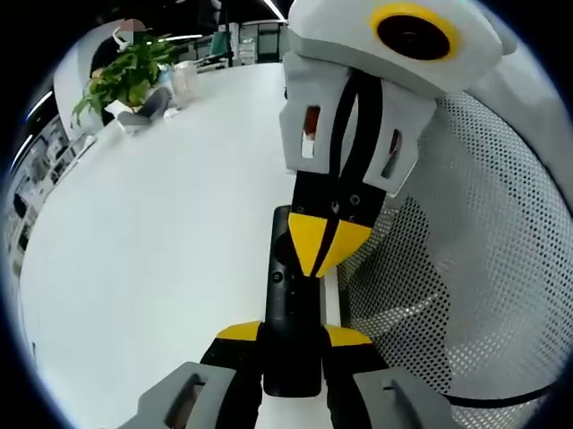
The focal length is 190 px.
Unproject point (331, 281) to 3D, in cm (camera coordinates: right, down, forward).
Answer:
(2.8, 4.1, 14.6)

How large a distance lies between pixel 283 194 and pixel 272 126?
0.551ft

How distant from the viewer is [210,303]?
0.429 ft

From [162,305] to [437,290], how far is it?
0.232 m

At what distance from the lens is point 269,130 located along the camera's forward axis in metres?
0.276

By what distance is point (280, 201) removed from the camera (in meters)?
0.190

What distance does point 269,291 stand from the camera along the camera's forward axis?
0.127 meters

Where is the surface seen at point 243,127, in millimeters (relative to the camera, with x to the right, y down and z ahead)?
(-93, -180, 285)

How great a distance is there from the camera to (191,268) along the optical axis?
0.476 ft

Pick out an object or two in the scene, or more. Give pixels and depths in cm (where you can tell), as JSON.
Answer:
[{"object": "black remote control", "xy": [288, 295], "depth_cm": 12.3}, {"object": "potted green plant", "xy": [125, 77]}, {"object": "white perforated mesh chair", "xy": [483, 268]}, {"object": "white table", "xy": [170, 232], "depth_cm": 16.4}]

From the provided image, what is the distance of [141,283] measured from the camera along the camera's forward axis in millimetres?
131

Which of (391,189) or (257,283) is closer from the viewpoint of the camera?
(391,189)

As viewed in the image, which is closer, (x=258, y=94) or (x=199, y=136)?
(x=199, y=136)

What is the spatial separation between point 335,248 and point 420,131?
3.25 inches

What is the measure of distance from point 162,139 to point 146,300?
0.320m

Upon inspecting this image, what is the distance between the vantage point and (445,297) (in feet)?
0.366

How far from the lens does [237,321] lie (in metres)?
0.125

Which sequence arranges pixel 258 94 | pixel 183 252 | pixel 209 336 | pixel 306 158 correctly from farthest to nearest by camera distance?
pixel 258 94 → pixel 183 252 → pixel 209 336 → pixel 306 158
